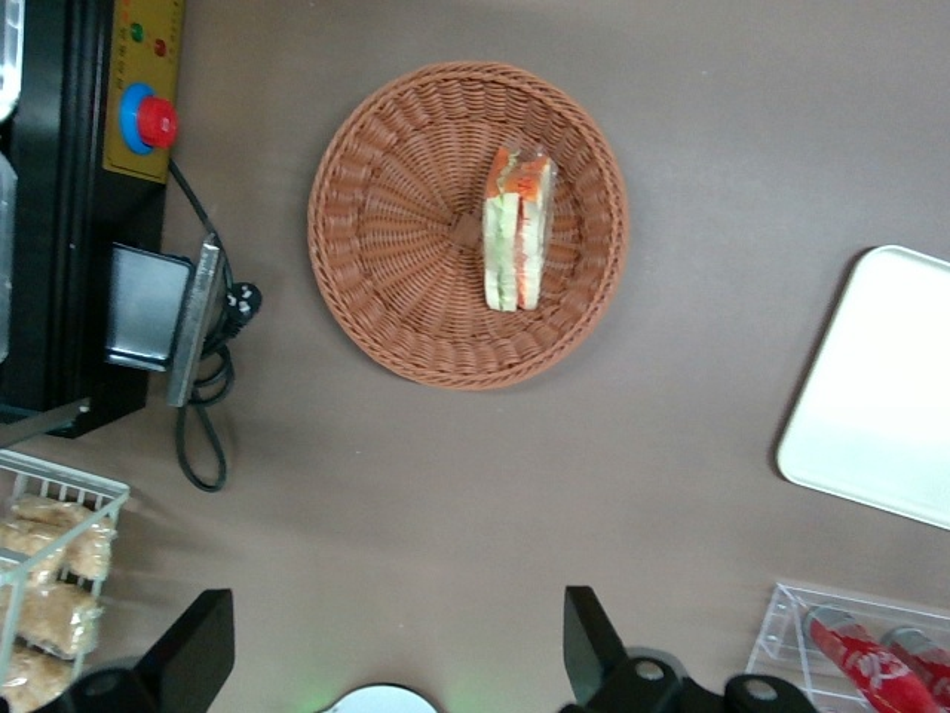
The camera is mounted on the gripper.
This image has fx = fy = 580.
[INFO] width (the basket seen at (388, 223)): 293 mm
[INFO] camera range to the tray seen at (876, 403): 611 mm
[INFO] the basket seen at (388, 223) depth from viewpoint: 563 mm
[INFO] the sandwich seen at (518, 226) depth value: 466 mm
